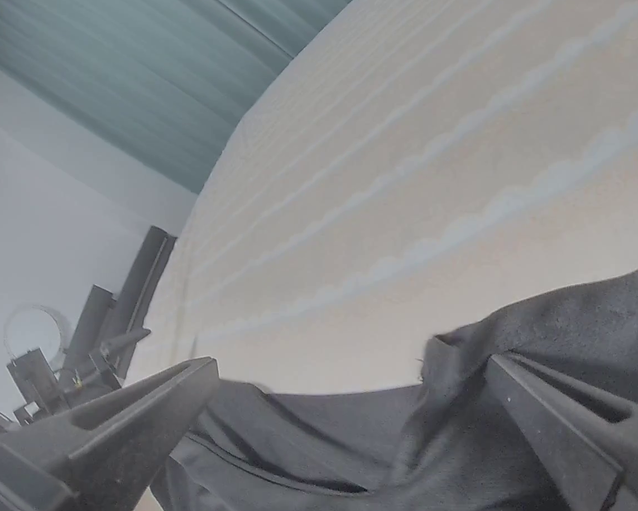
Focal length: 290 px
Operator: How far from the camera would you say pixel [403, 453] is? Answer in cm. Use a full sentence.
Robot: From the viewpoint of this photo, pixel [403, 453] is 11.5 cm away.
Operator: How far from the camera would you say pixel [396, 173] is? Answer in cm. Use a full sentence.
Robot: From the viewpoint of this photo, pixel [396, 173] is 21.9 cm away.
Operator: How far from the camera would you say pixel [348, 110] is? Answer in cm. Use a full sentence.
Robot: From the viewpoint of this photo, pixel [348, 110] is 35.1 cm away.
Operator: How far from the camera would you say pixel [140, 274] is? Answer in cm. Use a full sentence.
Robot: From the viewpoint of this photo, pixel [140, 274] is 207.4 cm away.
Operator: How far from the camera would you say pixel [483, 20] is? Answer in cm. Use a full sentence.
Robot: From the viewpoint of this photo, pixel [483, 20] is 19.6 cm away.
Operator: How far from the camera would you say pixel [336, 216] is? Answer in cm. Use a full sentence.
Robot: From the viewpoint of this photo, pixel [336, 216] is 26.2 cm away.
